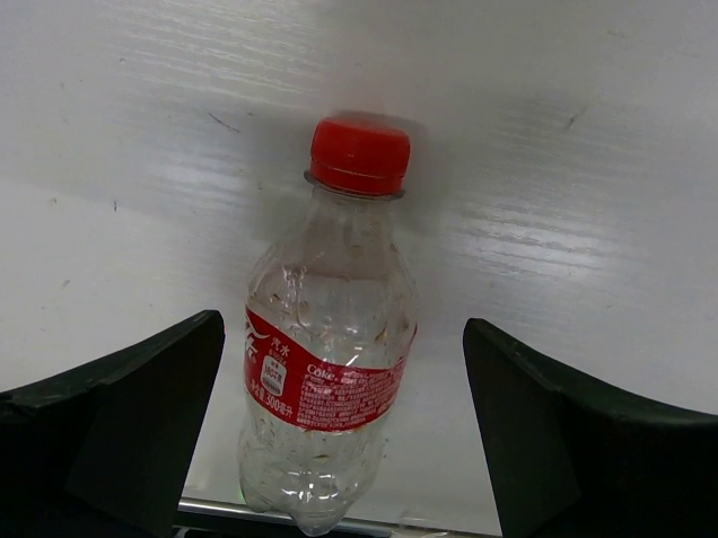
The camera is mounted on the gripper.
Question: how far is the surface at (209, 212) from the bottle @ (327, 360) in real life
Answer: 77 mm

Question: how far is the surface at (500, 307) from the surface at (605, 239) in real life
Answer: 49 mm

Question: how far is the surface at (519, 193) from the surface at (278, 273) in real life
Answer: 93 mm

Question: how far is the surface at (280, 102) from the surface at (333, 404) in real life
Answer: 101 mm

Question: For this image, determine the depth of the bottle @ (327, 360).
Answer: 136 mm

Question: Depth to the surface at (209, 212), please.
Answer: 169 mm

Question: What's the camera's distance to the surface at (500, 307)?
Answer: 193 mm

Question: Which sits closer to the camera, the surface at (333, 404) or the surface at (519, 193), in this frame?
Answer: The surface at (333, 404)

